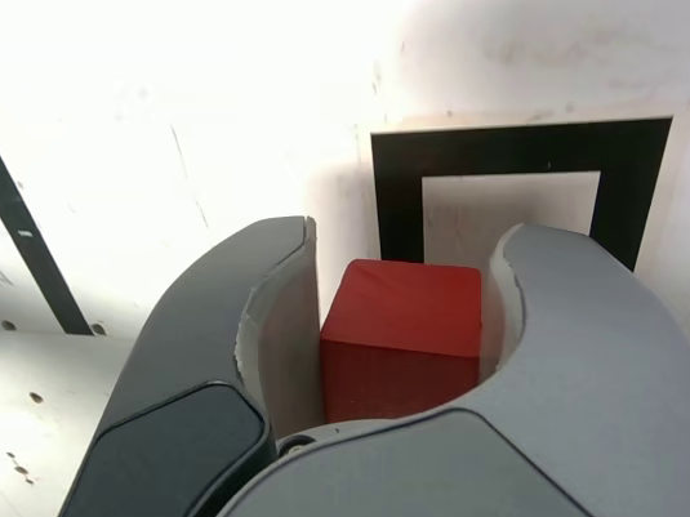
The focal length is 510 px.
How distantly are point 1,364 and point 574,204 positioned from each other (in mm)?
346

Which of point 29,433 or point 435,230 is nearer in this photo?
point 435,230

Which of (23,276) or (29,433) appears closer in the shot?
(23,276)

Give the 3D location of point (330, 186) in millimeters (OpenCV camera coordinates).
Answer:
(-6, -29, 201)

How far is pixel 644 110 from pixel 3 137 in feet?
0.83

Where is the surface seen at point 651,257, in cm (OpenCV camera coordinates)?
(11.5, 0.0, 19.5)

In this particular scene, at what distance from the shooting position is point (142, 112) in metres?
0.20

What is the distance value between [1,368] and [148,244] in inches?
6.92

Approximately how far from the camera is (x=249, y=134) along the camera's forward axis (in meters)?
0.20

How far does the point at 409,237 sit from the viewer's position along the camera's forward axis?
208 millimetres

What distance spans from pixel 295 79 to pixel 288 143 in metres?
0.03

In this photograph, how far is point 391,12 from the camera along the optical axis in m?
0.16

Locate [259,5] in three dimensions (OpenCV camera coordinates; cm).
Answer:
(-2.9, -8.5, 16.8)

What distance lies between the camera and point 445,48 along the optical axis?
166 mm

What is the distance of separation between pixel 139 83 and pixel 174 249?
7.7 centimetres

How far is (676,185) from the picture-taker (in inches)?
7.02

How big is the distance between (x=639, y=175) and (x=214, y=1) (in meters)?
0.16

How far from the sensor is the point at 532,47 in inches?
6.37

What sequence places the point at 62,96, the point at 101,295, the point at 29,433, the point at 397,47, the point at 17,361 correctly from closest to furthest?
1. the point at 397,47
2. the point at 62,96
3. the point at 101,295
4. the point at 17,361
5. the point at 29,433

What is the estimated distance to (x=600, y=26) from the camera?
0.16 m

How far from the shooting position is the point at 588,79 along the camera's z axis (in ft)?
0.54

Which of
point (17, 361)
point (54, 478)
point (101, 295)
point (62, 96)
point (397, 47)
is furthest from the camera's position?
point (54, 478)

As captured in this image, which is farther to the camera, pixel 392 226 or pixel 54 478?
pixel 54 478
